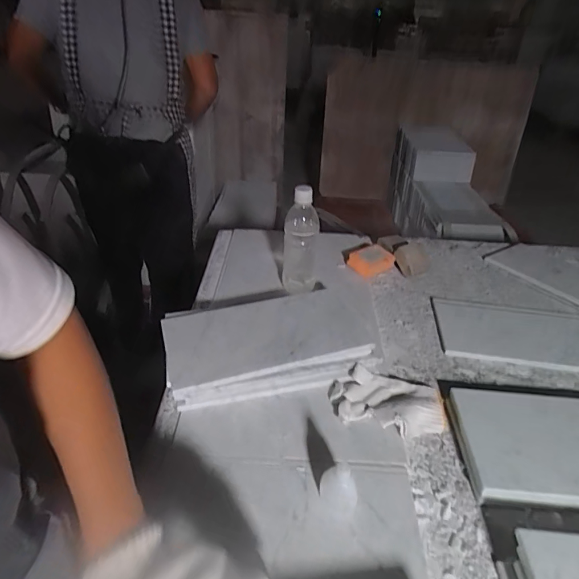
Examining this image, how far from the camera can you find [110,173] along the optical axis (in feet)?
4.090

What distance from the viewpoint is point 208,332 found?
655 millimetres

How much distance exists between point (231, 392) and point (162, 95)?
1048 mm

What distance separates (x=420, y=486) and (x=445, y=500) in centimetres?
3.1

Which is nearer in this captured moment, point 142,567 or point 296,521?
point 142,567

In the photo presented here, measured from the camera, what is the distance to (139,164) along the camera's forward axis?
46.13 inches

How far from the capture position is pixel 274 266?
2.931 feet

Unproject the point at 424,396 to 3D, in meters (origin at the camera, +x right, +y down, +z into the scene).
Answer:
(0.199, 0.157, 0.601)

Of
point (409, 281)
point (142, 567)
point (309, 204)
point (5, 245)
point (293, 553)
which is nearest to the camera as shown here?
point (5, 245)

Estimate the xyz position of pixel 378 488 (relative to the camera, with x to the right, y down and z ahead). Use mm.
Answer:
(108, 242, 498)

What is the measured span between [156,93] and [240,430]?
3.669 feet

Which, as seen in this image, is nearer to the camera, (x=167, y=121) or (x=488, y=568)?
(x=488, y=568)

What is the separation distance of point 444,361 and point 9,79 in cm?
154.1

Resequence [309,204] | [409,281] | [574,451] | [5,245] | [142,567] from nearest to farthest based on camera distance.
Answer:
[5,245], [142,567], [574,451], [309,204], [409,281]

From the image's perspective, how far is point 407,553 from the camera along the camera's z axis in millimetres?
442

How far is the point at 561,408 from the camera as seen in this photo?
590mm

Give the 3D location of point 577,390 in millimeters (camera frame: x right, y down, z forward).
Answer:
(465, 163, 661)

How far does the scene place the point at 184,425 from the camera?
21.84 inches

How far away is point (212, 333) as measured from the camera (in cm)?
65.5

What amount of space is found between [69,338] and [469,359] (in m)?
0.609

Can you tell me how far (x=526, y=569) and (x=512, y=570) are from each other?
0.089 ft

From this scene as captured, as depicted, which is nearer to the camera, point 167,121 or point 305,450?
point 305,450

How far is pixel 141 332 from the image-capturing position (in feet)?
5.921
